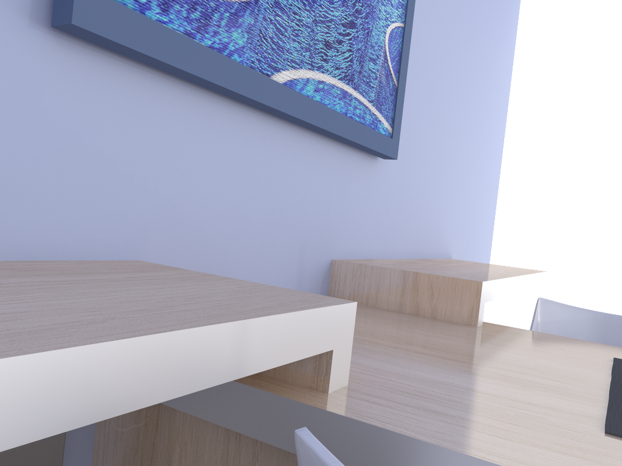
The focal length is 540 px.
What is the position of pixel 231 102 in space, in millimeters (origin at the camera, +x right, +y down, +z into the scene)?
(-177, -289, 1193)

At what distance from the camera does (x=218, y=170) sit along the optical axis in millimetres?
1181

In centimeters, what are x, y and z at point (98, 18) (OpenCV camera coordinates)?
(-32, -32, 81)

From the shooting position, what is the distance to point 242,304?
644 millimetres

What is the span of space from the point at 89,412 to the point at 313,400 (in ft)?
1.16

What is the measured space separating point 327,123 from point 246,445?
0.88 meters

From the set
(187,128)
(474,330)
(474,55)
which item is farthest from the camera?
(474,55)

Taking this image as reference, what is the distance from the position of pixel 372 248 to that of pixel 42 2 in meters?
1.34

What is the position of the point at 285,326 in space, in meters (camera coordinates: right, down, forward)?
(-0.03, 0.11, 0.62)

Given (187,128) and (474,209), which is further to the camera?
(474,209)

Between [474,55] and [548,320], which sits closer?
[548,320]

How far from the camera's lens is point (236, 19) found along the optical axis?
1.08 meters

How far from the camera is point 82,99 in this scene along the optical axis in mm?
881

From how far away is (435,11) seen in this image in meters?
2.21

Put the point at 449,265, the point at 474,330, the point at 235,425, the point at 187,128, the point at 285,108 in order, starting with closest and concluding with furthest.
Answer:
the point at 235,425
the point at 187,128
the point at 285,108
the point at 474,330
the point at 449,265

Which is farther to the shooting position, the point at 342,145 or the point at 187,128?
the point at 342,145

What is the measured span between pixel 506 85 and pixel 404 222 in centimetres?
176

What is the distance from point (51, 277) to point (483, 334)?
1.01 meters

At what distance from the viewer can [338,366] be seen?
2.46 ft

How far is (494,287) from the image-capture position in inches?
61.7

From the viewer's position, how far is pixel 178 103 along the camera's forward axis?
106 centimetres

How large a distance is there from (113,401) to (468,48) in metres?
2.62

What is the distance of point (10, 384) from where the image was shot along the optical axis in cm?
35
